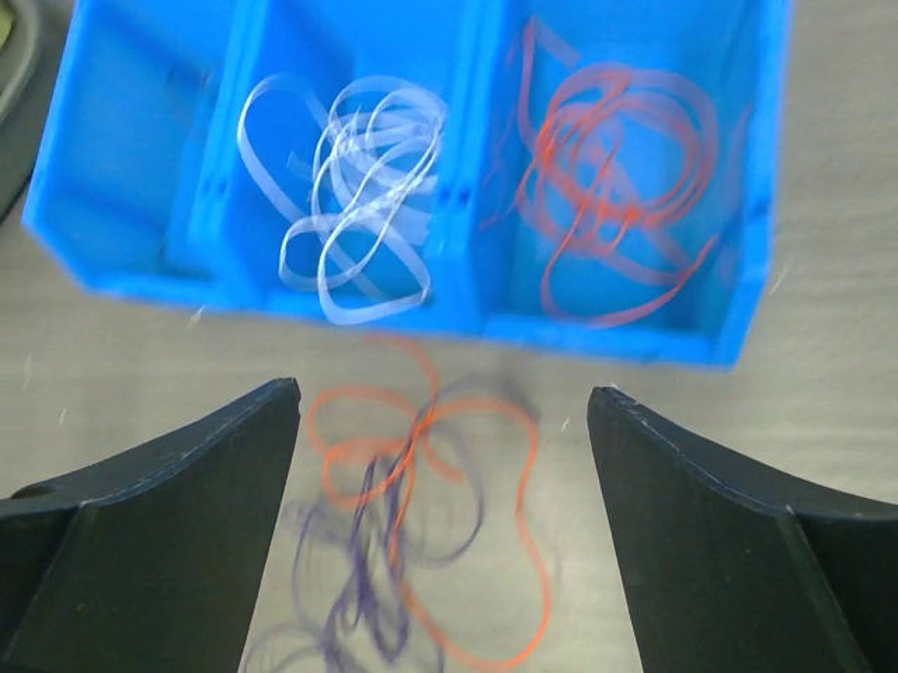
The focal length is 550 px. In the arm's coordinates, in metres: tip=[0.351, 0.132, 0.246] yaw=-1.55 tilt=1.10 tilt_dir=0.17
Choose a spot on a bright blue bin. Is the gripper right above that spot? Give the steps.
Bright blue bin: at (145, 202)
Where the gripper would land: (544, 430)
Gap right in the picture ≈ -0.312 m
Gap up in the picture ≈ 0.184 m
Picture right, in the arm's axes = (cos(yaw), sin(yaw)) = (cos(-1.55), sin(-1.55)) = (0.021, -1.000)
Picture up, in the arm's axes = (-sin(yaw), cos(yaw)) = (1.000, 0.021)
Move = gap right × picture right + gap up × picture up = -0.312 × (0.021, -1.000) + 0.184 × (1.000, 0.021) = (0.177, 0.316) m
Goal = tip + move = (0.351, 0.132) + (0.177, 0.316) = (0.528, 0.448) m
Distance to move = √(0.177² + 0.316²) = 0.362 m
Lined up (within 0.02 m)? 0.362 ≥ 0.02, so no
